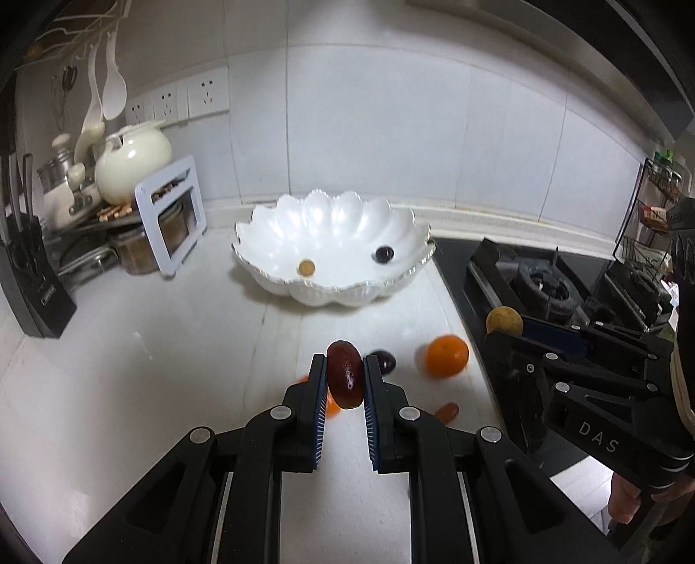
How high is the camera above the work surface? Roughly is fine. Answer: 238 mm
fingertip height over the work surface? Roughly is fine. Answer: 126 mm
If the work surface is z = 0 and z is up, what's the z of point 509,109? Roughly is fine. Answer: 287 mm
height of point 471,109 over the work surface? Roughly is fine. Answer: 262 mm
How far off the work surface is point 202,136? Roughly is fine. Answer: 200 mm
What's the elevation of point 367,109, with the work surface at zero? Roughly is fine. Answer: 229 mm
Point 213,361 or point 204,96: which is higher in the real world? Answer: point 204,96
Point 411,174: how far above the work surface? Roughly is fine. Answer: 107 mm
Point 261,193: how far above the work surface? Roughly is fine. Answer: 64 mm
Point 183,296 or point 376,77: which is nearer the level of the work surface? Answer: point 183,296
